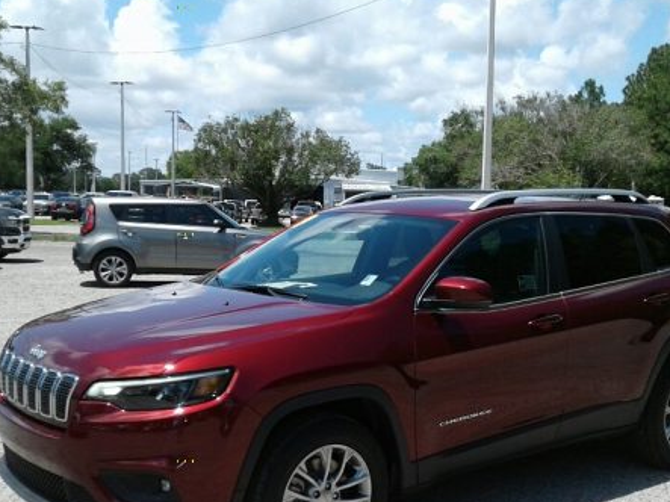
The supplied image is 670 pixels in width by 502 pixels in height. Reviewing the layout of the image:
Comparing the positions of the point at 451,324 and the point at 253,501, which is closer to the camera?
the point at 253,501

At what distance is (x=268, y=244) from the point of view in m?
5.55

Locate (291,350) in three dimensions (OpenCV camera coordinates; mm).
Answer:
(-193, 437, 3806)

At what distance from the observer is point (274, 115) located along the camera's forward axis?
58.8 metres

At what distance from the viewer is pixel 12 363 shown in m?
4.21

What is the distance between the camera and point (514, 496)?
505 cm

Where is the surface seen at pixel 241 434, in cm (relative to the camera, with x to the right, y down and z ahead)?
(-39, 77, 362)

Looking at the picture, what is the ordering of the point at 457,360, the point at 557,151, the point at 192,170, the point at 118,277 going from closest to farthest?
the point at 457,360
the point at 118,277
the point at 557,151
the point at 192,170

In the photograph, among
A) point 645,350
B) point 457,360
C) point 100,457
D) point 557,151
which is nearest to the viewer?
point 100,457

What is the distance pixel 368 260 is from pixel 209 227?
1241cm

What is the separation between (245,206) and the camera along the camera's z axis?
62301 millimetres

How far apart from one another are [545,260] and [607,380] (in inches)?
32.8

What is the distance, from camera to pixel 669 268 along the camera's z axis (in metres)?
5.66

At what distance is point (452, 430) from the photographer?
434 cm

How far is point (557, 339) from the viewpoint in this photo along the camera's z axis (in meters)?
4.81

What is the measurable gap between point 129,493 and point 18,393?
852mm

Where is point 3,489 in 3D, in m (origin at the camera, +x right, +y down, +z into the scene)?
(-1.93, 1.39, 5.03)

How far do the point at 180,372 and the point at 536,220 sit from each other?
2429 millimetres

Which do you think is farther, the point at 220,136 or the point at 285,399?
the point at 220,136

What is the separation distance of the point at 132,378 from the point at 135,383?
2 cm

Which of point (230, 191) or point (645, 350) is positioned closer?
point (645, 350)

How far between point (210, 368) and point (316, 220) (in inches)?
82.2

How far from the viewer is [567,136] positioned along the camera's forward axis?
54.0 m
